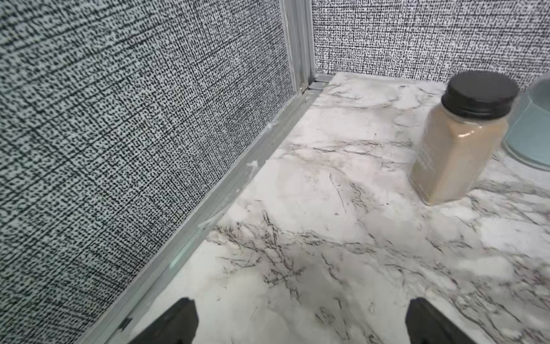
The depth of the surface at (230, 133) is 34.9 cm.
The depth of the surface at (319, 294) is 17.5 cm.
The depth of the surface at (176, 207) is 29.7 cm.
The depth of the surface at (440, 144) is 16.5 cm.
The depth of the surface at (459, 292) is 15.2 cm.
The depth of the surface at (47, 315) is 21.3 cm.
